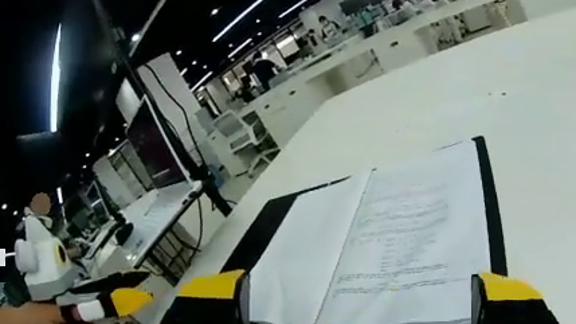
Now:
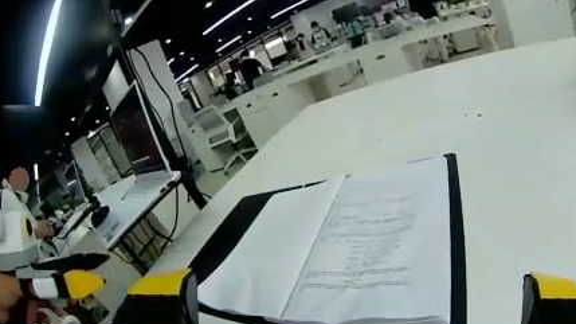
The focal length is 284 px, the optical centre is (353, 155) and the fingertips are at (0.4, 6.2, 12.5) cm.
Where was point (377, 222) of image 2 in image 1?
[410, 216]
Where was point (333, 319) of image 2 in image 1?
out of view
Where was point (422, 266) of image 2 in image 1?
[459, 262]
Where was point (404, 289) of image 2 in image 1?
[443, 289]
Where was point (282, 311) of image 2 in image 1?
[315, 319]
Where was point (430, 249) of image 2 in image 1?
[467, 243]
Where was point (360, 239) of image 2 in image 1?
[393, 237]
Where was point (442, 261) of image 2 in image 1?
[480, 255]
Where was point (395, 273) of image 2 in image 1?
[432, 271]
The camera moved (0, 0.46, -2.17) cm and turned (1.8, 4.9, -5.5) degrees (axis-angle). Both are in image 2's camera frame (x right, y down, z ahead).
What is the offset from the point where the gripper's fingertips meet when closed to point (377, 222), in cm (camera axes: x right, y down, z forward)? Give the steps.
Same point in image 1: (410, 216)
Lens distortion: small
Corrected for the turn = (410, 216) rotated by (-1.8, -4.9, 5.5) degrees = (379, 229)
Shift in y = 229 - 222 = 7 px, too small to triangulate
Depth: about 37.5 cm
Right of the camera: about 3.3 cm
Down from the camera: about 9.1 cm
Offset = (right, down, depth) - fingertips = (3.3, 9.1, 37.5) - (0.4, 6.2, 12.5) = (2.9, 2.9, 25.0) cm
Would closing now pinch that exact spot? no
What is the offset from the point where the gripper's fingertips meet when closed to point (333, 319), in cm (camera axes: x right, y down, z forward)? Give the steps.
Same point in image 1: out of view, so can't triangulate
Depth: about 25.4 cm
Right of the camera: about -2.0 cm
Down from the camera: about 16.7 cm
Offset = (right, down, depth) - fingertips = (-2.0, 16.7, 25.4) - (0.4, 6.2, 12.5) = (-2.4, 10.5, 12.9) cm
Would closing now pinch that exact spot? no
